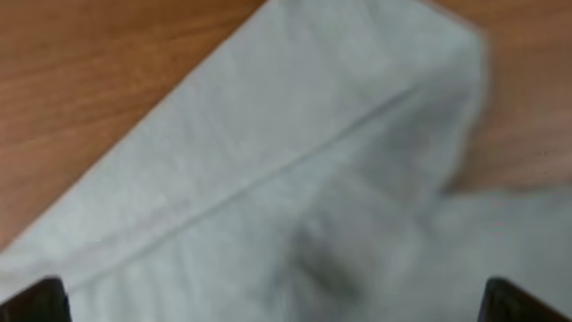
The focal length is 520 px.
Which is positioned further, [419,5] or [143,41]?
[419,5]

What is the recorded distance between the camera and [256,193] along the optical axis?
0.692 feet

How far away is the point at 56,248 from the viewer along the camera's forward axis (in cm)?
19.7

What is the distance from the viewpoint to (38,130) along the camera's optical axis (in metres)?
0.203

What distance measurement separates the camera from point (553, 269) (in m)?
0.223

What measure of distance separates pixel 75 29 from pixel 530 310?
0.198 m

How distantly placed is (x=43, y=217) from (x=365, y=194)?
129 mm

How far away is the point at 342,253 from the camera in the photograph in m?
0.212

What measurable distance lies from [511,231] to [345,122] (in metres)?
0.085

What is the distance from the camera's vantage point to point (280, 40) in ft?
0.731

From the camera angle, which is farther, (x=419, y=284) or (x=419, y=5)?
(x=419, y=5)

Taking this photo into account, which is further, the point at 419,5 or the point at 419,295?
the point at 419,5

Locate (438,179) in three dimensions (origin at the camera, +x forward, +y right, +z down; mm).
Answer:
(223, 65, 7)

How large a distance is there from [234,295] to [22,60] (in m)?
0.129

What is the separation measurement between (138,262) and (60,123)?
64 mm

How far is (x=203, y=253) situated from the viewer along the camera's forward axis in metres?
0.204

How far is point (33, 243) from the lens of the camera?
19.6 cm

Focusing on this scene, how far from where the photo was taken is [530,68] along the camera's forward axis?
0.238 metres

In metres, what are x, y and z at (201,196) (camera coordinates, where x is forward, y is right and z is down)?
(0.207, -0.034, 0.014)

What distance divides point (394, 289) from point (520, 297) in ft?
0.430

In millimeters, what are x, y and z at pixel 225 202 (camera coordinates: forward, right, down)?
(208, -25, 17)
